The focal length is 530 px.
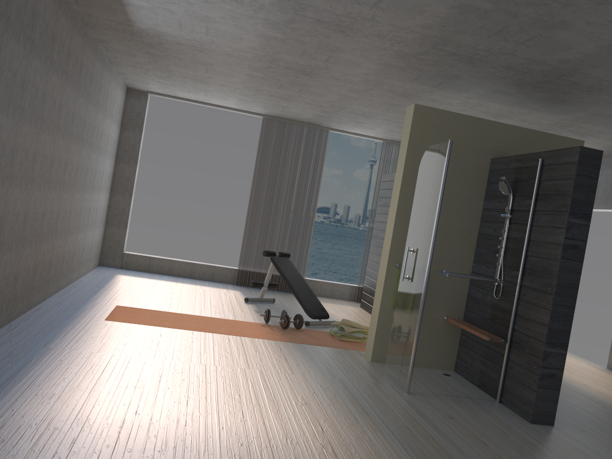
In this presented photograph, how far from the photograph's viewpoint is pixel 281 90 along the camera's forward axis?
656cm

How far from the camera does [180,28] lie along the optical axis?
479 cm

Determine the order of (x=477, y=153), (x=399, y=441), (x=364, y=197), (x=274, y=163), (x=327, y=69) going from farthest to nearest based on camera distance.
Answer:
(x=364, y=197), (x=274, y=163), (x=327, y=69), (x=477, y=153), (x=399, y=441)

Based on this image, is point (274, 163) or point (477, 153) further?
point (274, 163)

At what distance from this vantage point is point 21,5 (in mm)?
3565

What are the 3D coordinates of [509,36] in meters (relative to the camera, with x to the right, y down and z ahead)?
(1.44, -1.36, 3.74)

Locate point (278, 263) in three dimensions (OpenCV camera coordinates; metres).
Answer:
(-0.36, 0.45, 6.94)

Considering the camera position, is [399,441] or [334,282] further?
[334,282]

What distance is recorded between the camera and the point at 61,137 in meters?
5.03

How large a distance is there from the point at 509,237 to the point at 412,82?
188 centimetres

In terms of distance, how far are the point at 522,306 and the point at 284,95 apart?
156 inches

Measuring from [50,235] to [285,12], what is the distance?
10.3 ft

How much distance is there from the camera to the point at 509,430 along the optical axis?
12.6 ft

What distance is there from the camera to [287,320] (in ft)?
19.0

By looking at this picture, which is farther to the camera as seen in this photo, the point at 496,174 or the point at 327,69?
the point at 327,69

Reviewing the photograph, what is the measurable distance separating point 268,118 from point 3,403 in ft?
20.6

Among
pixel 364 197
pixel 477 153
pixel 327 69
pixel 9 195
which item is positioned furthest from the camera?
pixel 364 197

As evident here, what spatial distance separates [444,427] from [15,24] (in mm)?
3977

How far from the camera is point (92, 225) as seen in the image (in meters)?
7.18

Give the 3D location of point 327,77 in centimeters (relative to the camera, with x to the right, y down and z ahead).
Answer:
(22, -161, 560)

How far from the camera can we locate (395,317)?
476 centimetres

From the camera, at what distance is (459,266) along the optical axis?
4.31m

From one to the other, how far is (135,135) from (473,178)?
222 inches
